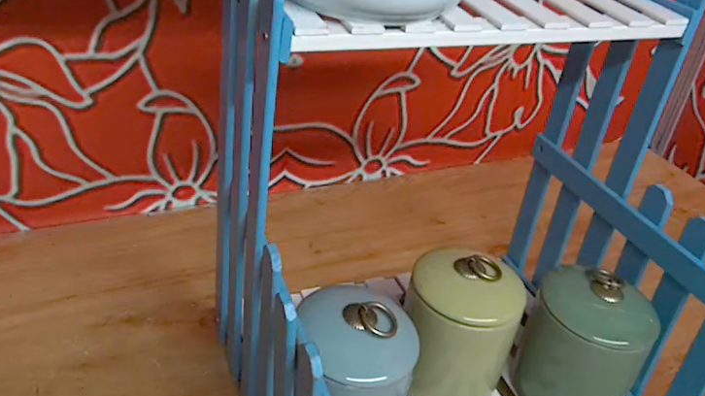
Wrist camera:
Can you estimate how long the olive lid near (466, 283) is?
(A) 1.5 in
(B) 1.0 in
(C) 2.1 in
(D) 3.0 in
D

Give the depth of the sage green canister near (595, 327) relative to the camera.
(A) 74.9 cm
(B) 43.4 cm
B

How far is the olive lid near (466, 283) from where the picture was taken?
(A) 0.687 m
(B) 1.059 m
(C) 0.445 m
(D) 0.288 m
C

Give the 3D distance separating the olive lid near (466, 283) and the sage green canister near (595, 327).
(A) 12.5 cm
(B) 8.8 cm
B

